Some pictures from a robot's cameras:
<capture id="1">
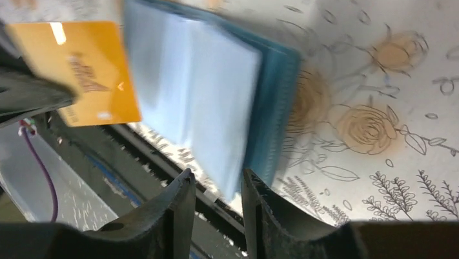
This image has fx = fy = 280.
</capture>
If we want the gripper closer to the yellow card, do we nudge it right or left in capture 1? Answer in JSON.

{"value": "left"}

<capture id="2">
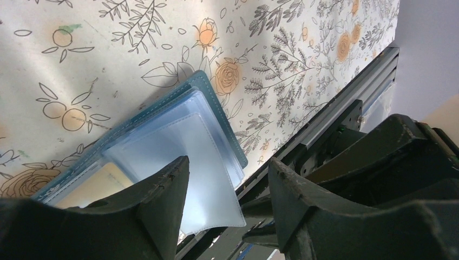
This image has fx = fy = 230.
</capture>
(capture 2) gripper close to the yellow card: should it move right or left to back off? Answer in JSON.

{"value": "right"}

